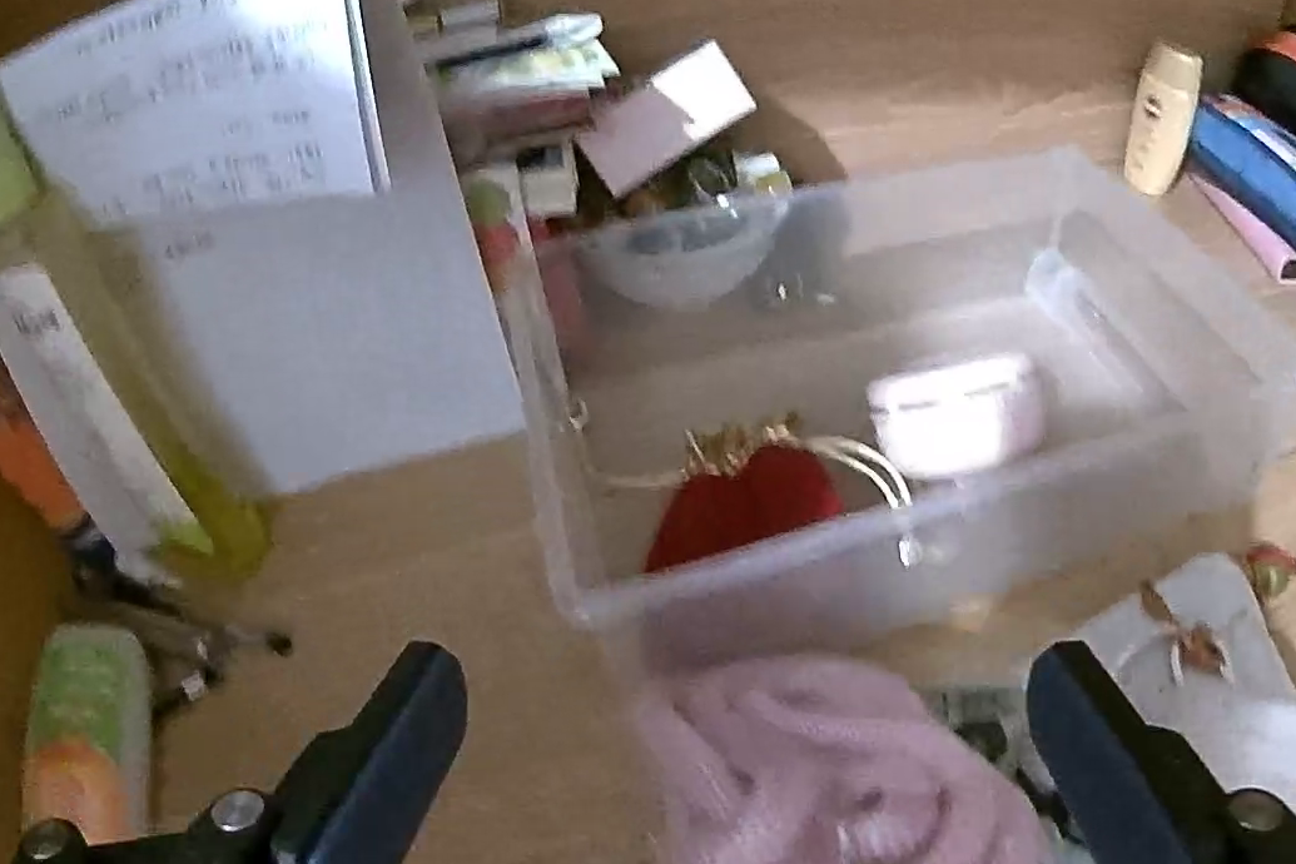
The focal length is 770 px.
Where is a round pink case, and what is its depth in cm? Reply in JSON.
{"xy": [957, 413], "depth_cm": 23.7}
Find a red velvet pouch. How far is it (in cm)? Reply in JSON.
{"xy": [750, 501], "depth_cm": 25.1}
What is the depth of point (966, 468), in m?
0.24
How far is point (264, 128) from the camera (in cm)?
15.9
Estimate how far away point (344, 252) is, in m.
0.23
